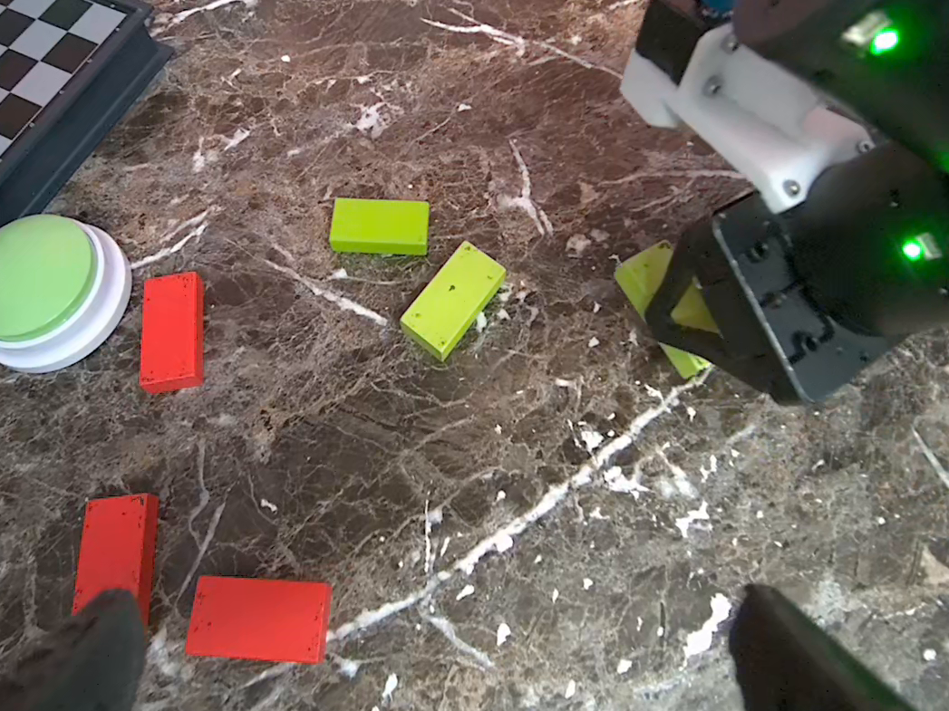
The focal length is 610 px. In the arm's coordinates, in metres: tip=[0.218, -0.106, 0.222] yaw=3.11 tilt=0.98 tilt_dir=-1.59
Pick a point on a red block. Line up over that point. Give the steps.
Red block: pixel (258, 619)
Where the gripper would land: (441, 631)
Error right in the picture ≈ -0.081 m
Error up in the picture ≈ 0.003 m
Picture right, in the arm's axes = (cos(yaw), sin(yaw)) = (cos(3.11), sin(3.11)) = (-1.000, 0.032)
Picture up, in the arm's axes = (-sin(yaw), cos(yaw)) = (-0.032, -1.000)
Move = error right · picture right + error up · picture up = -0.081 · (-1.000, 0.032) + 0.003 · (-0.032, -1.000) = (0.081, -0.006) m
Target = tip + move = (0.218, -0.106) + (0.081, -0.006) = (0.299, -0.112) m
Length of the move = √(0.081² + (-0.006)²) = 0.081 m
Lined up already (within 0.02 m)? 0.081 ≥ 0.02, so no
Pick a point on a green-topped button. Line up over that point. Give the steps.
Green-topped button: pixel (28, 276)
Where the gripper would land: (441, 631)
Error right in the picture ≈ -0.222 m
Error up in the picture ≈ 0.158 m
Picture right, in the arm's axes = (cos(yaw), sin(yaw)) = (cos(3.11), sin(3.11)) = (-1.000, 0.032)
Picture up, in the arm's axes = (-sin(yaw), cos(yaw)) = (-0.032, -1.000)
Move = error right · picture right + error up · picture up = -0.222 · (-1.000, 0.032) + 0.158 · (-0.032, -1.000) = (0.217, -0.165) m
Target = tip + move = (0.218, -0.106) + (0.217, -0.165) = (0.435, -0.271) m
Length of the move = √(0.217² + (-0.165)²) = 0.273 m
Lined up already (within 0.02 m)? 0.273 ≥ 0.02, so no
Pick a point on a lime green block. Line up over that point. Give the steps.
Lime green block: pixel (458, 295)
Where the gripper would land: (441, 631)
Error right in the picture ≈ 0.010 m
Error up in the picture ≈ 0.152 m
Picture right, in the arm's axes = (cos(yaw), sin(yaw)) = (cos(3.11), sin(3.11)) = (-1.000, 0.032)
Picture up, in the arm's axes = (-sin(yaw), cos(yaw)) = (-0.032, -1.000)
Move = error right · picture right + error up · picture up = 0.010 · (-1.000, 0.032) + 0.152 · (-0.032, -1.000) = (-0.015, -0.152) m
Target = tip + move = (0.218, -0.106) + (-0.015, -0.152) = (0.203, -0.258) m
Length of the move = √((-0.015)² + (-0.152)²) = 0.153 m
Lined up already (within 0.02 m)? 0.153 ≥ 0.02, so no
